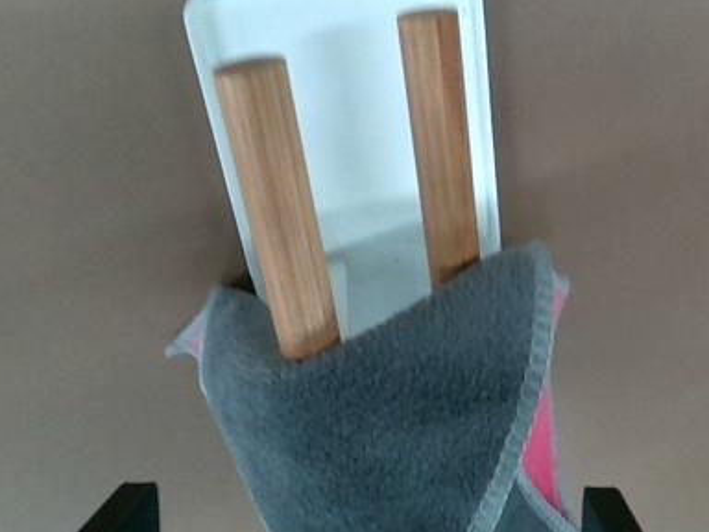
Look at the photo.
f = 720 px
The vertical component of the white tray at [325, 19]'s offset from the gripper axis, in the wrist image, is thirteen centimetres up.
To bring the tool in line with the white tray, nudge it left.
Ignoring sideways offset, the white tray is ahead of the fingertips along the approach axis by eleven centimetres.
